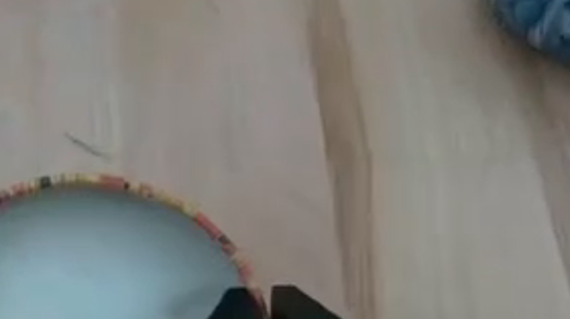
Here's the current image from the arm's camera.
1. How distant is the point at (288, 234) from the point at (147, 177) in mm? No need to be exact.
34 mm
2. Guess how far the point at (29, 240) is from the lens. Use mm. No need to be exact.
104 mm
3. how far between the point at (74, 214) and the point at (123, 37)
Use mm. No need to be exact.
71 mm
